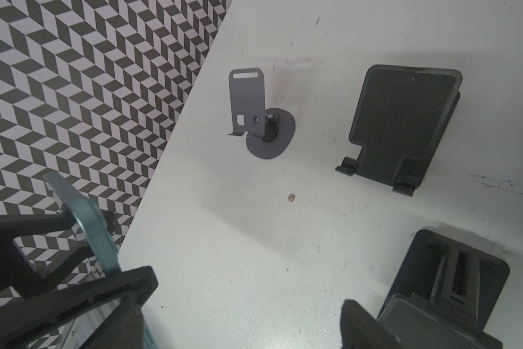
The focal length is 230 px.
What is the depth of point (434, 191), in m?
0.247
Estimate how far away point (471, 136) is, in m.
0.243
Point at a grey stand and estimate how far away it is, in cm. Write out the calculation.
Pixel: (250, 110)
Edges: (261, 70), (263, 158)
Apparent span = sqrt((263 - 261)**2 + (158 - 70)**2) = 88 px
Physical span ~ 12.7 cm
Distance from the camera = focal length * physical span / apparent span = 230 * 12.7 / 88 = 33.2 cm
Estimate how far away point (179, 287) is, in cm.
39.1
